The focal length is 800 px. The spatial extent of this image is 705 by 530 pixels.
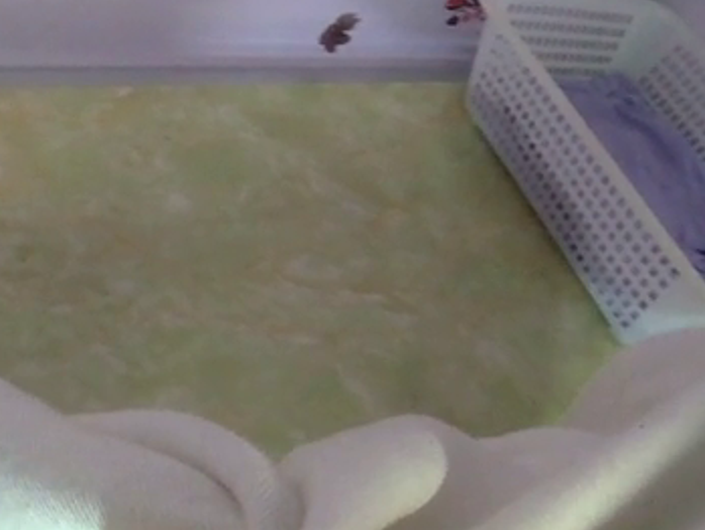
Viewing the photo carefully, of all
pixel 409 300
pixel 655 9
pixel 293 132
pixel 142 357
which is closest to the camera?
pixel 142 357

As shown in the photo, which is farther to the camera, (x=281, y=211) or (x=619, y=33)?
(x=619, y=33)

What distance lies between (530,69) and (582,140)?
74mm

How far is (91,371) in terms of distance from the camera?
17.20 inches

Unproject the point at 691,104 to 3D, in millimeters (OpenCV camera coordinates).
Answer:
(321, -152, 782)

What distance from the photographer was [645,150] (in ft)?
2.50

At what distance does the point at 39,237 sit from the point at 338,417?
0.705 feet

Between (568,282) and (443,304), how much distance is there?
130 millimetres

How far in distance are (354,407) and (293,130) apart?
0.24 metres

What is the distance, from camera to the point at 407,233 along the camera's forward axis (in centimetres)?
61.1

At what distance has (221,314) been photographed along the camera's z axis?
0.50 metres

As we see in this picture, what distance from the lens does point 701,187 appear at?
756 millimetres

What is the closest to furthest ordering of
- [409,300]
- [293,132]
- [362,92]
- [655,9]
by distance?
[409,300] < [293,132] < [362,92] < [655,9]

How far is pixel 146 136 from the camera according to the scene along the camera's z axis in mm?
565

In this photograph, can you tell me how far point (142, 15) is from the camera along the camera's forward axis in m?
0.59

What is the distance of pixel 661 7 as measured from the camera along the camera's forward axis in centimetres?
79.3

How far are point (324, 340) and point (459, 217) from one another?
0.19m

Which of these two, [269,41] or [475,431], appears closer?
[475,431]

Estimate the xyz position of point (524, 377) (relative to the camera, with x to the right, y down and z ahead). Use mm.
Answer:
(120, 79, 567)

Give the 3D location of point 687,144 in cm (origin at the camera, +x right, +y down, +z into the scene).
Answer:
(31.6, -11.3, 77.9)

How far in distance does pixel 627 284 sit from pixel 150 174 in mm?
352

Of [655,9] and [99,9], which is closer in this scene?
[99,9]

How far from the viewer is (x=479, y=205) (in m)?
0.67
